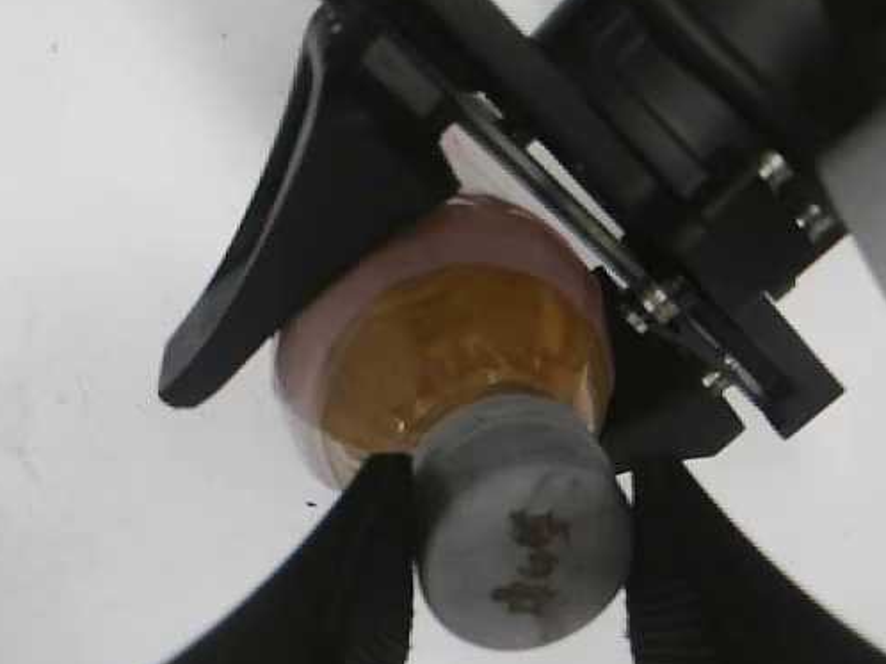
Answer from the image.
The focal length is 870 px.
Query: How far from the tips of my gripper is the cap seen at <525, 545>?
Result: 0.7 inches
